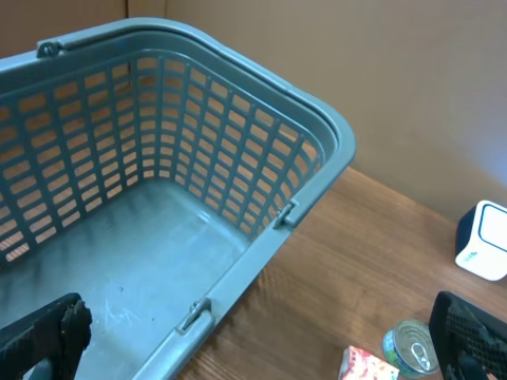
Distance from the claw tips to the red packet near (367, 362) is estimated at 43cm.
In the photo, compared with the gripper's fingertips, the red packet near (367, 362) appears lower.
